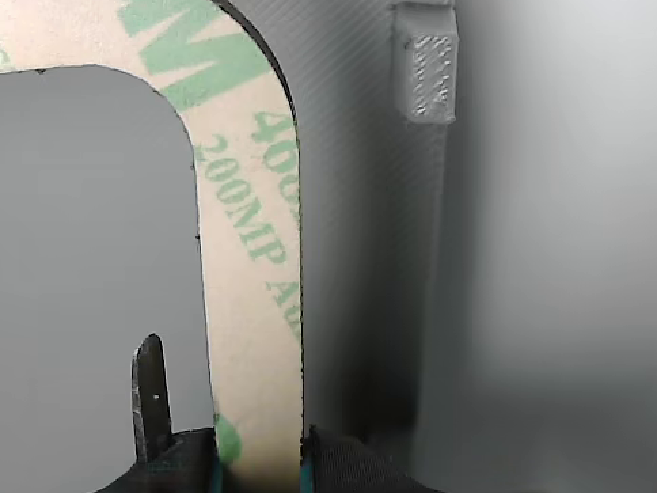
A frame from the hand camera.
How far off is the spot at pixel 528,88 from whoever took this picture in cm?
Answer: 18.9
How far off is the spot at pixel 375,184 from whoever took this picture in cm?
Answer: 15.0
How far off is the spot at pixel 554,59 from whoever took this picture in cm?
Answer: 18.6
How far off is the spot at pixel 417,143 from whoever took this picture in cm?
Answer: 14.6
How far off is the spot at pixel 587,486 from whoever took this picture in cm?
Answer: 23.0
